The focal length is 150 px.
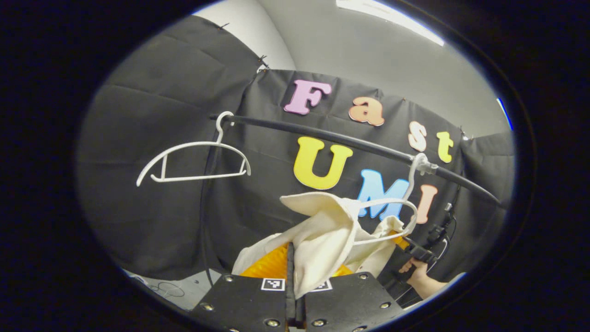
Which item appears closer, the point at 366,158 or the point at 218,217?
the point at 366,158

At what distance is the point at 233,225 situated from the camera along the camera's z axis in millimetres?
902

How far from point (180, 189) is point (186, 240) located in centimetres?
46.1

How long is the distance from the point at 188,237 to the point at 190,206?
301 mm

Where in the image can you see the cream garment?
(322,240)

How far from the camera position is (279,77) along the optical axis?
3.248 feet

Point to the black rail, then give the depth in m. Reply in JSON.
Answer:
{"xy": [350, 140], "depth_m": 0.314}

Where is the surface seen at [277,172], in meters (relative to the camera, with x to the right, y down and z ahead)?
(-0.103, 0.027, 0.889)

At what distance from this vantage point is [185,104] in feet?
1.99

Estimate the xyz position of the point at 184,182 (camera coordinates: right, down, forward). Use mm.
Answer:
(-694, 100, 733)

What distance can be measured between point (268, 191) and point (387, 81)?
242.5cm

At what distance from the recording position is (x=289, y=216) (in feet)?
2.76

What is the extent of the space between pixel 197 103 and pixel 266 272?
991 mm

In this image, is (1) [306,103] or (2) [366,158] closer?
(2) [366,158]

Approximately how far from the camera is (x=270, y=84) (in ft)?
3.26

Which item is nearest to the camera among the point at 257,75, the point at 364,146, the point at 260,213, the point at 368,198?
the point at 364,146

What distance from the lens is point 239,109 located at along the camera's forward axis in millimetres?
977

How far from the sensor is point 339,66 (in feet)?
5.74

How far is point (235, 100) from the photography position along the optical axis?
94.3 cm
